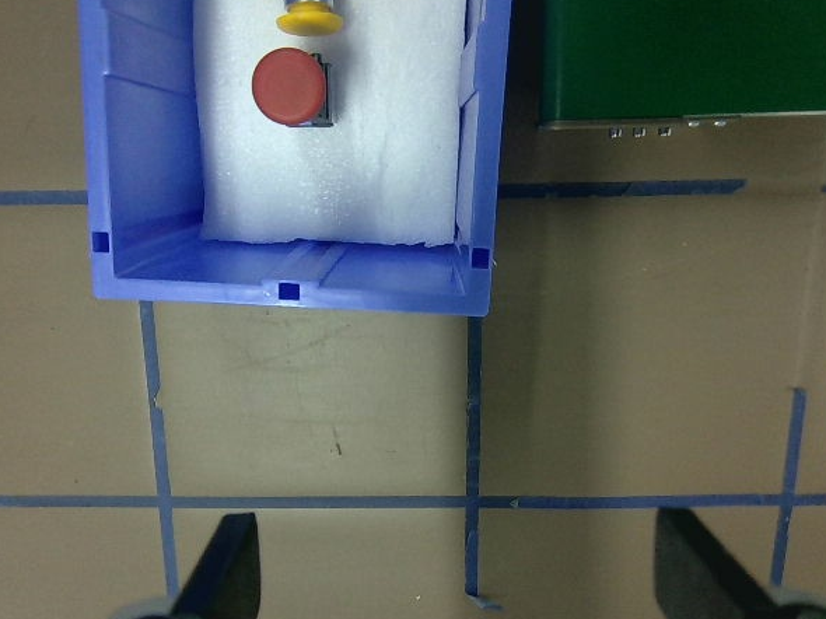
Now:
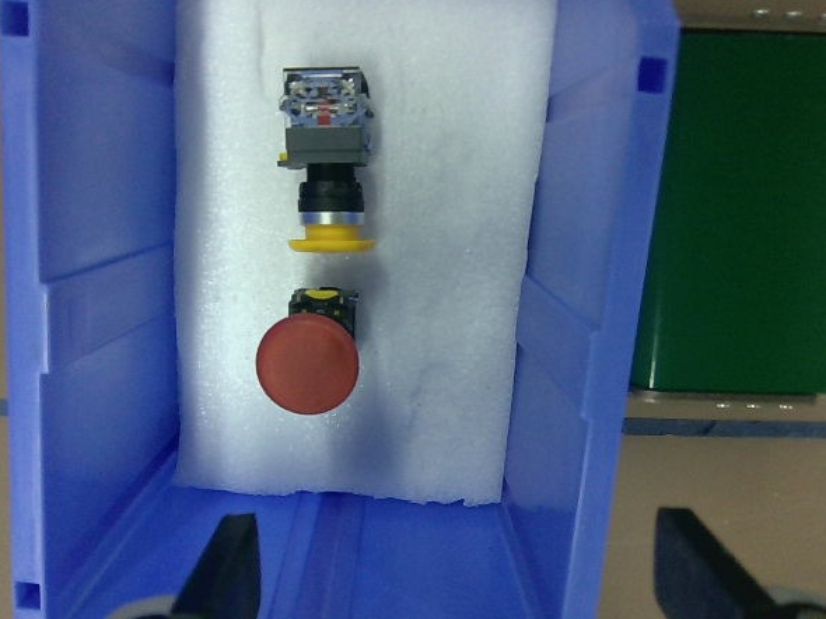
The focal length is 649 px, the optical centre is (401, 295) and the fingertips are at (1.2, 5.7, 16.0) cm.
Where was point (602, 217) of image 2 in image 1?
out of view
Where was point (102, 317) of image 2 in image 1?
[142, 60]
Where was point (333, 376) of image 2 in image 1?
[306, 91]
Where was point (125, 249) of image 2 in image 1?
[157, 24]
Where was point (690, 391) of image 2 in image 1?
[587, 119]
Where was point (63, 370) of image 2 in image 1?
[119, 84]
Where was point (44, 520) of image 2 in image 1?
[109, 187]
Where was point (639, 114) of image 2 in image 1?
out of view
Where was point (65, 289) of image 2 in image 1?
[117, 22]
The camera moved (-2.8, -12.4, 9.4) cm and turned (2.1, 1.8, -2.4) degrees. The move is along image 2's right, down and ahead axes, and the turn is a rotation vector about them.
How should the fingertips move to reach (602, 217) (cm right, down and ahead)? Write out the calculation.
Same point in image 1: out of view, so can't triangulate
Depth ≈ 21.3 cm
Right of the camera = (x - centre x) · depth / focal length = (602 - 401) · 21.3 / 649 = 6.6 cm
Down from the camera = (y - centre y) · depth / focal length = (217 - 295) · 21.3 / 649 = -2.6 cm
From the fingertips = (right, down, depth) - fingertips = (6.6, -2.6, 21.3) - (1.2, 5.7, 16.0) = (5.4, -8.3, 5.3) cm
Is that point where the fingertips would close? no
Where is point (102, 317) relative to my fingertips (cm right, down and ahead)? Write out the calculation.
Same point in image 1: (142, 60)
Lens distortion: small
Corrected for the turn = (142, 60) rotated by (-2.1, -1.8, 2.4) degrees = (131, 73)
Disparity in y = 73 - 317 = -244 px
Pixels from centre = 73 - 295 = -222 px
Depth = (focal length · move down - pixels from centre · move ahead) / disparity = (649 · (-12.4) - (-222) · 9.4) / (-244) = (-8047.6 - (-2086.8)) / (-244) = -5960.8 / (-244) = 24.4 cm
Right of the camera = (x - centre x) · depth / focal length = (102 - 401) · 24.4 / 649 = -11.2 cm
Down from the camera = (y - centre y) · depth / focal length = (317 - 295) · 24.4 / 649 = 0.8 cm
From the fingertips = (right, down, depth) - fingertips = (-11.2, 0.8, 24.4) - (1.2, 5.7, 16.0) = (-12.4, -4.9, 8.4) cm
Is that point where the fingertips would close? no
